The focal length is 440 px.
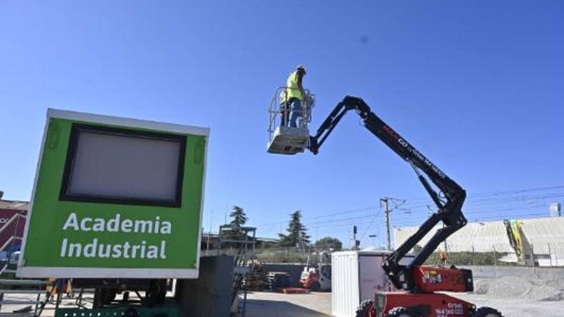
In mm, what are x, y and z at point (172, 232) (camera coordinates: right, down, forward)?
(-1032, 695, 4145)

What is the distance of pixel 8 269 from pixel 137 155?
3669mm

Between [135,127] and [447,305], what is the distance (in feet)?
32.1

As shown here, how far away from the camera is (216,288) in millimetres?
7352

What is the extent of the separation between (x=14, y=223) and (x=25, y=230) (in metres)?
2.32

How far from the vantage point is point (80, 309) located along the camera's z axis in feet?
14.5

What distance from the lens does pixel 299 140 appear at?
32.6 ft

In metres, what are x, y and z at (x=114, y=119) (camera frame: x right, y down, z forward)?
(-1.59, -0.37, 4.17)

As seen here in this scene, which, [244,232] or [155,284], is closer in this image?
[155,284]

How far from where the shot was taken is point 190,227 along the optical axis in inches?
166

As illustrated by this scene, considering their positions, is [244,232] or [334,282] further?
[334,282]

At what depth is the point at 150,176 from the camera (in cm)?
424

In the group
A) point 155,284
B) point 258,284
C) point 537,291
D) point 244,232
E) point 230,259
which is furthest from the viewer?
point 258,284

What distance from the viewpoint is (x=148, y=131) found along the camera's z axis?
4.27m

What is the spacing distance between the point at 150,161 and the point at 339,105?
328 inches

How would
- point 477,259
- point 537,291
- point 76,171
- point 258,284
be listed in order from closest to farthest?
point 76,171
point 537,291
point 258,284
point 477,259

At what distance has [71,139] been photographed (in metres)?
4.05

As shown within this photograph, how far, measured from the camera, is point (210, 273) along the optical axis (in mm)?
7719

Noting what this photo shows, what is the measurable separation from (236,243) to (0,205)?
88.1 ft

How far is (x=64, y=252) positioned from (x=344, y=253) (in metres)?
14.0

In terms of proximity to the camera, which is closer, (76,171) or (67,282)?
(76,171)

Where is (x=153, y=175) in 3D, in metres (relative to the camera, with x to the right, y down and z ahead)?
(-1.25, 0.17, 4.25)

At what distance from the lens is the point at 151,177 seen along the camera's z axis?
13.9 feet
